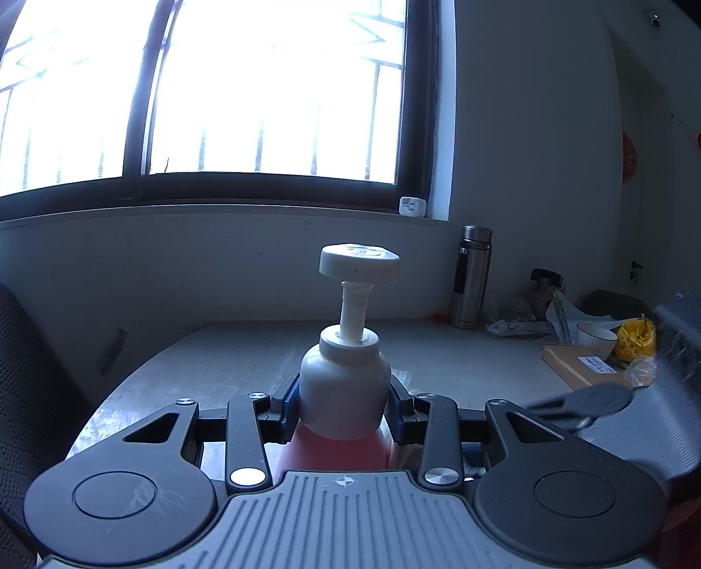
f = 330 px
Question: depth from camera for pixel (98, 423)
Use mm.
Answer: 352 millimetres

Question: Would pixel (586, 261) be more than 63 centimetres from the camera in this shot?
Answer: yes

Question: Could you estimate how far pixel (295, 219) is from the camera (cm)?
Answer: 80.9 centimetres

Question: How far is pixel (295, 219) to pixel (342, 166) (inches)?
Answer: 13.8 inches

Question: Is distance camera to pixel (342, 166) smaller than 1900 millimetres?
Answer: yes

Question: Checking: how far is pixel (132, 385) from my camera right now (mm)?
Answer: 460 millimetres

